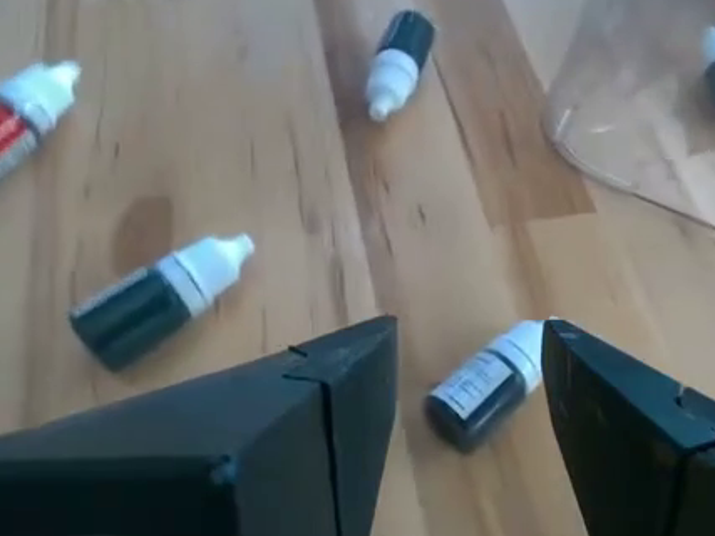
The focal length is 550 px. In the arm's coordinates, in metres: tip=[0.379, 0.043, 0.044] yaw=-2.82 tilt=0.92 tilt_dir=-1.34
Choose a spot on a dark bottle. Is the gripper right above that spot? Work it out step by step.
Dark bottle: at (473, 402)
Where the gripper would land: (448, 394)
Offset right in the picture ~ 0.007 m
Offset up in the picture ~ -0.002 m
Picture right, in the arm's axes = (cos(yaw), sin(yaw)) = (cos(-2.82), sin(-2.82)) = (-0.949, -0.316)
Picture up, in the arm's axes = (-sin(yaw), cos(yaw)) = (0.316, -0.949)
Move = offset right * picture right + offset up * picture up = 0.007 * (-0.949, -0.316) + (-0.002) * (0.316, -0.949) = (-0.007, 0.000) m
Target = tip + move = (0.379, 0.043) + (-0.007, 0.000) = (0.372, 0.043) m
Distance to move = sqrt((-0.007)**2 + 0.000**2) = 0.007 m
Lined up (within 0.02 m)? 0.007 < 0.02, so yes
